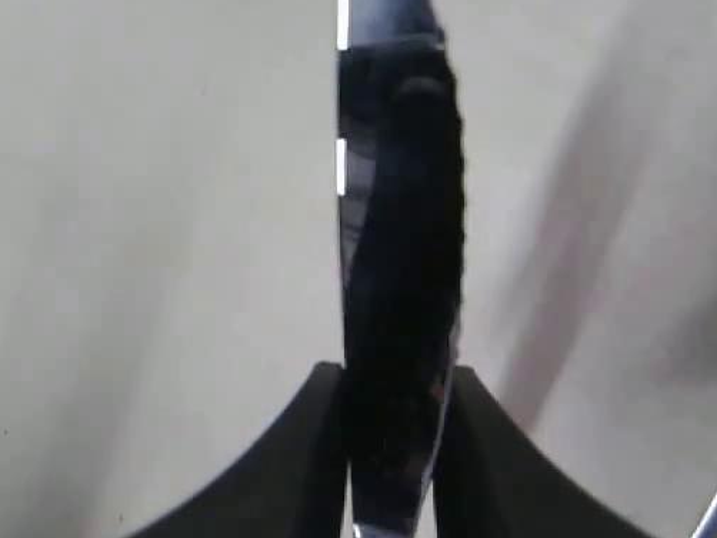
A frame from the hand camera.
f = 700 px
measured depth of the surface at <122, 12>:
211 millimetres
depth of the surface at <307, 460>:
84 millimetres
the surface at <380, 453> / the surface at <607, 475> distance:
78 millimetres
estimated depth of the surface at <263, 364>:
202 millimetres
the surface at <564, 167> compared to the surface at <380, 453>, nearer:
The surface at <380, 453>
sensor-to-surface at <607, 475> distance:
160 millimetres
